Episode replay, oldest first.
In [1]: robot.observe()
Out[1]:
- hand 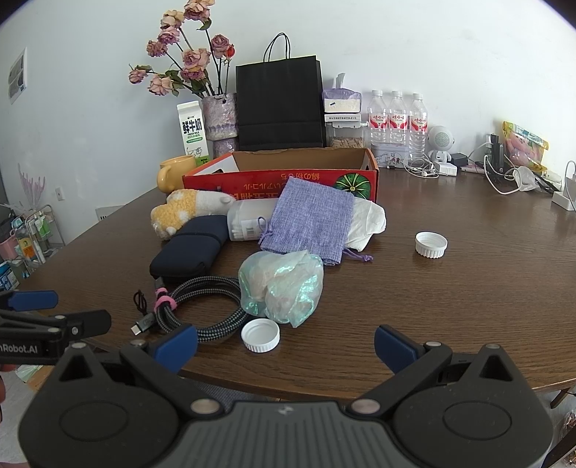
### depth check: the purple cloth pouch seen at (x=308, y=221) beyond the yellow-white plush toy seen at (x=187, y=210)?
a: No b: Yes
a

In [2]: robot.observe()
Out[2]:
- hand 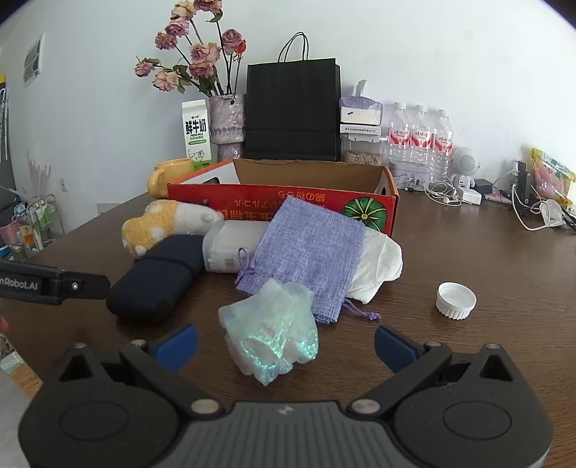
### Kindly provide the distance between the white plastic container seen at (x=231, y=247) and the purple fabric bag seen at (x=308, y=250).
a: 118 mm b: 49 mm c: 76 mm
c

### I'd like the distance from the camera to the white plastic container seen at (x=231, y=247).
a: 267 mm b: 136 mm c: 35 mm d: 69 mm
a

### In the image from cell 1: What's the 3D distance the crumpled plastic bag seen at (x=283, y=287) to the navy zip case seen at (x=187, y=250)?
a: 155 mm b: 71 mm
a

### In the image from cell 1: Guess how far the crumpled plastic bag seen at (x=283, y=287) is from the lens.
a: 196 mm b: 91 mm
a

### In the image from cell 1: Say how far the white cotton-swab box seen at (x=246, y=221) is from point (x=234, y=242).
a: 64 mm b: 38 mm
b

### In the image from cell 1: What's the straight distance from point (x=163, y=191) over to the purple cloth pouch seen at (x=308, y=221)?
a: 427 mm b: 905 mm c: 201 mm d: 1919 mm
a

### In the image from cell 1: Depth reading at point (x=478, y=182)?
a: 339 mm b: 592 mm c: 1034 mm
b

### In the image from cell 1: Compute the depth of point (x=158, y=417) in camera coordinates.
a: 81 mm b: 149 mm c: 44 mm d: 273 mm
c

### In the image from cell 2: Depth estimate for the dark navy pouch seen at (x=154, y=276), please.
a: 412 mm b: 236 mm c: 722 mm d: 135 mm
b

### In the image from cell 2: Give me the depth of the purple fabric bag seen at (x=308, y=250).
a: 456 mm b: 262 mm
b

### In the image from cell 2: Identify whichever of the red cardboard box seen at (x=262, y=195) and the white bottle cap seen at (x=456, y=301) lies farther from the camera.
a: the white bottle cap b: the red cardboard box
b

